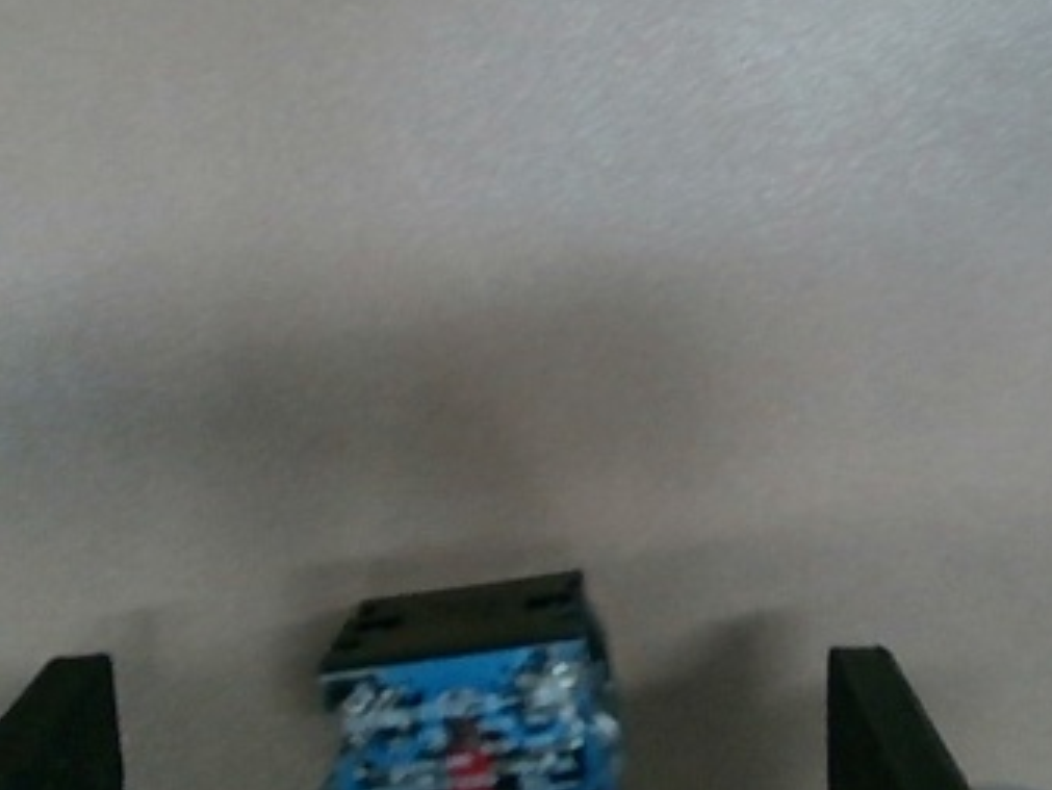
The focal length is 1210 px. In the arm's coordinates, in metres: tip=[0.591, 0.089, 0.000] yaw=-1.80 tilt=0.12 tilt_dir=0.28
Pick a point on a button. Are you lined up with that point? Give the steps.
Button: pixel (472, 766)
Spot straight below the gripper: (474, 669)
Error right in the image ≈ 0.003 m
Error up in the image ≈ -0.002 m
Image right, in the arm's axes = (cos(yaw), sin(yaw)) = (cos(-1.80), sin(-1.80)) = (-0.227, -0.974)
Image up, in the arm's axes = (-sin(yaw), cos(yaw)) = (0.974, -0.227)
Move = error right × image right + error up × image up = 0.003 × (-0.227, -0.974) + (-0.002) × (0.974, -0.227) = (-0.003, -0.002) m
New position = tip + move = (0.591, 0.089) + (-0.003, -0.002) = (0.588, 0.087) m
Length of the move = √((-0.003)² + (-0.002)²) = 0.004 m
Lined up (within 0.02 m)? 0.004 < 0.02, so yes
